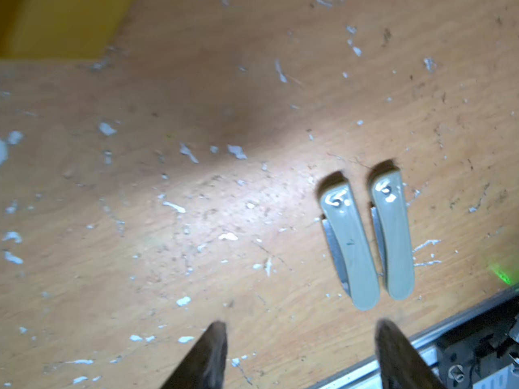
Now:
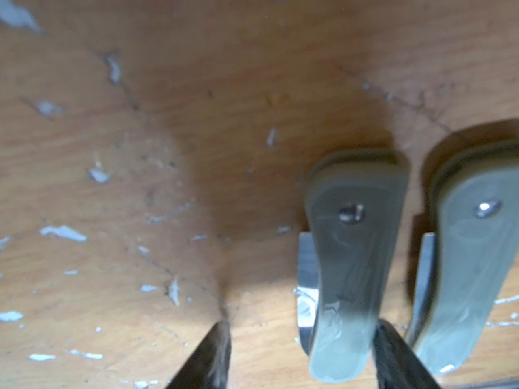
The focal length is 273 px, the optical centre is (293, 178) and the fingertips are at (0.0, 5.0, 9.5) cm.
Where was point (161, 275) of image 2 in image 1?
[264, 255]
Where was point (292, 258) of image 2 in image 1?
[322, 234]
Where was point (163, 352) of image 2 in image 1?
[255, 321]
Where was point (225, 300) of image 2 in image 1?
[292, 267]
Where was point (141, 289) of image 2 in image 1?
[253, 267]
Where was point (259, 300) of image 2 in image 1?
[307, 266]
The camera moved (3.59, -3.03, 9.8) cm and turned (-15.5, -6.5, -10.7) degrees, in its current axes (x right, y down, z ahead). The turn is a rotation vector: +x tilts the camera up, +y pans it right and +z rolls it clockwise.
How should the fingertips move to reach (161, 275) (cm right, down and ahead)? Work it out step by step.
Match in image 1: (264, 255)
Lens distortion: small
With the camera's turn undone = (264, 255) rotated by (15.5, 6.5, 10.7) degrees = (289, 176)
Disparity in x = 289 - 161 = 128 px
Pixels from centre = 289 - 293 = -4 px
Depth = (focal length · move right - pixels from centre · move ahead) / disparity = (273 · 3.59 - (-4) · 9.8) / 128 = (980.07 - (-39.2)) / 128 = 1019.27 / 128 = 8.0 cm
Right of the camera ≈ -3.9 cm
Down from the camera ≈ 2.6 cm
Offset = (right, down, depth) - fingertips = (-3.9, 2.6, 8.0) - (0.0, 5.0, 9.5) = (-3.9, -2.4, -1.5) cm
Is that point where the fingertips would close? no
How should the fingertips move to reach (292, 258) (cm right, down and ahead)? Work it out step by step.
Match in image 1: (322, 234)
Lens distortion: small
With the camera's turn undone = (322, 234) rotated by (15.5, 6.5, 10.7) degrees = (349, 167)
Disparity in y = 167 - 258 = -91 px
Pixels from centre = 167 - 178 = -11 px
Depth = (focal length · move down - pixels from centre · move ahead) / disparity = (273 · (-3.03) - (-11) · 9.8) / (-91) = (-827.19 - (-107.8)) / (-91) = -719.39 / (-91) = 7.9 cm
Right of the camera = (x - centre x) · depth / focal length = (292 - 293) · 7.9 / 273 = 0.0 cm
Down from the camera = (y - centre y) · depth / focal length = (258 - 178) · 7.9 / 273 = 2.3 cm
Offset = (right, down, depth) - fingertips = (0.0, 2.3, 7.9) - (0.0, 5.0, 9.5) = (0.0, -2.7, -1.6) cm
Is that point where the fingertips would close? no
